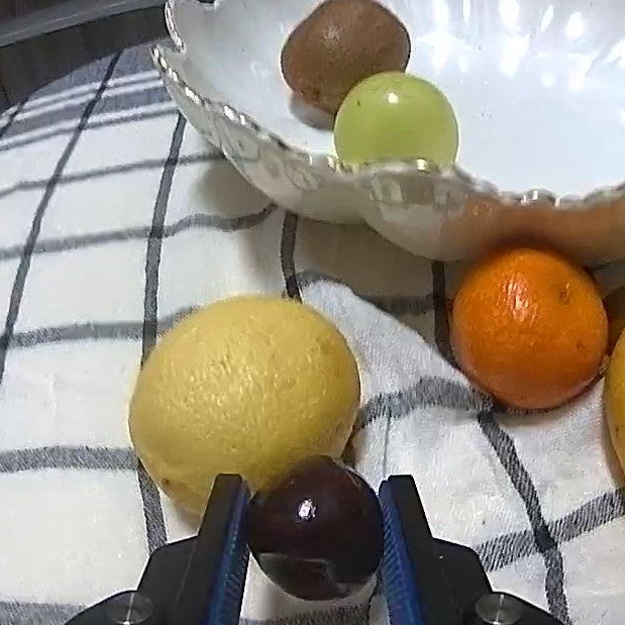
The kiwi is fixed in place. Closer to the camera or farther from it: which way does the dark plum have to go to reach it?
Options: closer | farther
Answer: farther
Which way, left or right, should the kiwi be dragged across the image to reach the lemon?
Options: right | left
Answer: left
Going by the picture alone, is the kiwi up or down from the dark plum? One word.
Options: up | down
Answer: up
